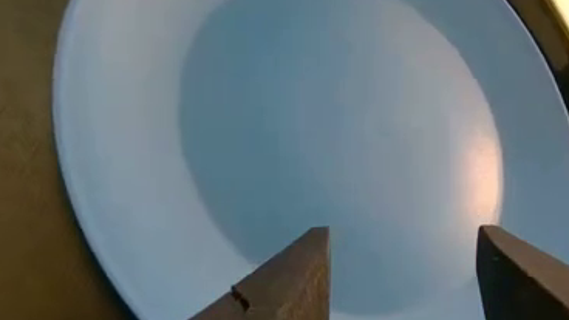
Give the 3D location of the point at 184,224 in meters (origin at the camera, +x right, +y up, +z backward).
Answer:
(-0.032, -0.021, -0.173)

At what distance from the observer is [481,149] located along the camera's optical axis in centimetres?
24.3

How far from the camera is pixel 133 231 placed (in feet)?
0.52

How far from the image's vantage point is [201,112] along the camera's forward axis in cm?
19.3

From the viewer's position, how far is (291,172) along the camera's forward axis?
20.1cm

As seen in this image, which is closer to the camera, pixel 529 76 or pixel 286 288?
pixel 286 288

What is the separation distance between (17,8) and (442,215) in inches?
7.23

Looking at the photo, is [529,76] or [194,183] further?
[529,76]

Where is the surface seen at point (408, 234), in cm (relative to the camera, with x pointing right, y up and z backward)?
(5.4, -3.2, -21.1)

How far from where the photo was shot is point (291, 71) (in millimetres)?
216

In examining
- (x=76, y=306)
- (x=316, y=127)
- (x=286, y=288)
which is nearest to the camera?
(x=286, y=288)

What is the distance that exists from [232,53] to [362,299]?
110mm

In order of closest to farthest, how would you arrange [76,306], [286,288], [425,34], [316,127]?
[286,288]
[76,306]
[316,127]
[425,34]

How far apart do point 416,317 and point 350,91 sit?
10.1 cm

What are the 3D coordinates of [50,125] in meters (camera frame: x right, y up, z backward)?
(-0.077, 0.011, -0.181)

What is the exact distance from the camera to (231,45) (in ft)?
0.68

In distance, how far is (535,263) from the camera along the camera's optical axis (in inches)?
3.11

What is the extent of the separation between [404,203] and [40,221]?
136mm

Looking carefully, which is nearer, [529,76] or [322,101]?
[322,101]

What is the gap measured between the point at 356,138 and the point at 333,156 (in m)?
0.01

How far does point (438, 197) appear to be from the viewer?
224 mm

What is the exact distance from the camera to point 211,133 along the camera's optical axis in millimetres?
192

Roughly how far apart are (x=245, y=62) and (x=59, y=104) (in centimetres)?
7.3
